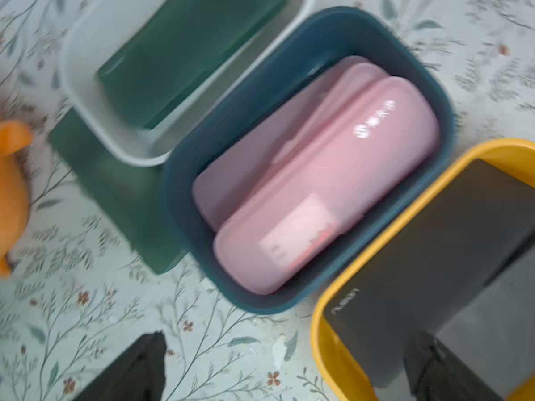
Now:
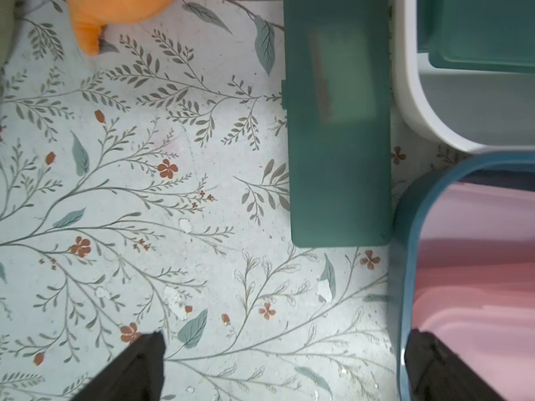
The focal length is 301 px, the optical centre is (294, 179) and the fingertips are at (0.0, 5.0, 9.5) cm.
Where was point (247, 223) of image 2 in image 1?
[142, 286]
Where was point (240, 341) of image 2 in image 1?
[188, 358]
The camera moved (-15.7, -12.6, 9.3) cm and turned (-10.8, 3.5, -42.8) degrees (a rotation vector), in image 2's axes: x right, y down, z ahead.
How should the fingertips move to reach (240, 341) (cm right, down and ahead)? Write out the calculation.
In image 1: (188, 358)
Lens distortion: small
Without the rotation = (188, 358) rotated by (10.8, -3.5, 42.8) degrees = (103, 179)
Disparity in y = 179 - 341 = -162 px
Pixels from centre = 179 - 179 = 0 px
Depth = (focal length * move down - pixels from centre * move ahead) / disparity = (301 * (-12.6) - 0 * 9.3) / (-162) = (-3792.6 - 0) / (-162) = -3792.6 / (-162) = 23.4 cm
Right of the camera ~ -4.1 cm
Down from the camera ~ 11.9 cm
Offset = (right, down, depth) - fingertips = (-4.1, 11.9, 23.4) - (0.0, 5.0, 9.5) = (-4.1, 6.9, 13.9) cm
Between the fingers? no
